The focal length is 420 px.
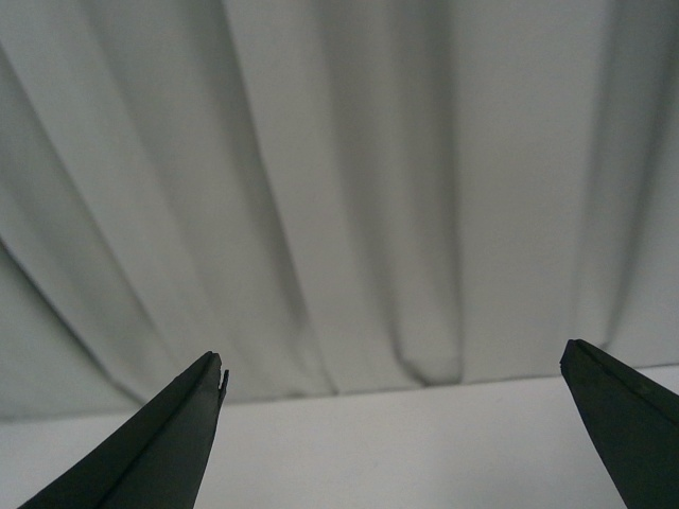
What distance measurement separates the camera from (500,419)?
0.383m

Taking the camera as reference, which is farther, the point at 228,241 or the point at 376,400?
the point at 376,400

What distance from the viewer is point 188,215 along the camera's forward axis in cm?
30.2

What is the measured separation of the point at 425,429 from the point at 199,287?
240 millimetres

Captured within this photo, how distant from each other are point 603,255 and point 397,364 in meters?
0.192

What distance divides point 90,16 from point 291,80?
116 millimetres

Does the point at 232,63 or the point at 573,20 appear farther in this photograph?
the point at 232,63

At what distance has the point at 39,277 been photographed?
346 millimetres

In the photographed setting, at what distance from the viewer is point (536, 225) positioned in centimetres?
27.4

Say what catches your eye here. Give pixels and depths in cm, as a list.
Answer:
- curtain (341,159): 26.4 cm

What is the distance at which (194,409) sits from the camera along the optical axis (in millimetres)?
84

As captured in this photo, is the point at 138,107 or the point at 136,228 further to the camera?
the point at 136,228

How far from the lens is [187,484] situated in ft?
0.268

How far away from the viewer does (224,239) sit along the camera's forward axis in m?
0.316

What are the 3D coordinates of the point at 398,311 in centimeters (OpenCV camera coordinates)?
(4.9, 4.3, 35.4)

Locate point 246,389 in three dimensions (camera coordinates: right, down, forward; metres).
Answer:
(-0.097, 0.135, 0.437)

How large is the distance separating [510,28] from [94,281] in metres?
0.355

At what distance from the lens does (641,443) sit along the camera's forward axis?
0.077 meters
